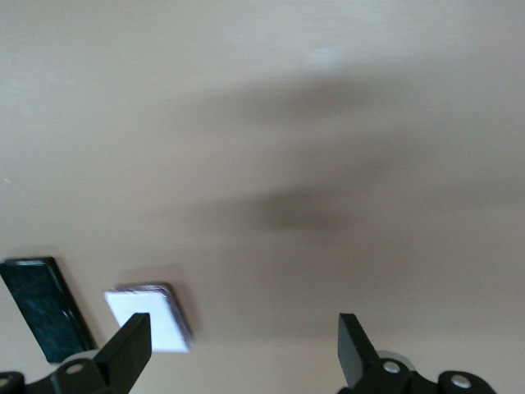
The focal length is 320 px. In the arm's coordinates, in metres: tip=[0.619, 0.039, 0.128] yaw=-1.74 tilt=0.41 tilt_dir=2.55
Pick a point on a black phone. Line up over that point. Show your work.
Black phone: pixel (35, 282)
Going straight down, the gripper lands at: (278, 204)
Offset right in the image: about -0.282 m
Offset up in the image: about -0.113 m
Image right, in the arm's axes = (cos(yaw), sin(yaw)) = (cos(-1.74), sin(-1.74)) = (-0.168, -0.986)
Image up, in the arm's axes = (-sin(yaw), cos(yaw)) = (0.986, -0.168)
Move = offset right * image right + offset up * image up = -0.282 * (-0.168, -0.986) + (-0.113) * (0.986, -0.168) = (-0.064, 0.297) m
New position = tip + move = (0.619, 0.039) + (-0.064, 0.297) = (0.555, 0.336) m
Length of the move = sqrt((-0.064)^2 + 0.297^2) = 0.304 m
Lined up to begin with (within 0.02 m)? 0.304 >= 0.02, so no
